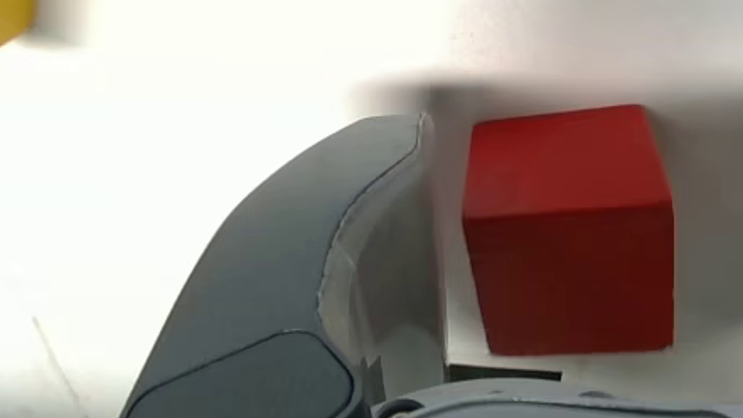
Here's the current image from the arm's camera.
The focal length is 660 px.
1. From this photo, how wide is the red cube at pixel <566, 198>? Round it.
0.04 m
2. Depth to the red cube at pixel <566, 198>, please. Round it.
0.13 m
